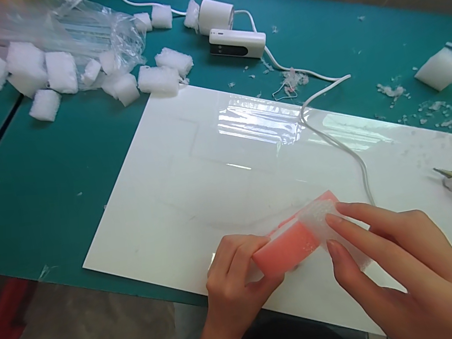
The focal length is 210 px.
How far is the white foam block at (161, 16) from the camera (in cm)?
40.1
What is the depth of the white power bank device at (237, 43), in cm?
36.8
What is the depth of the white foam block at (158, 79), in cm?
34.0
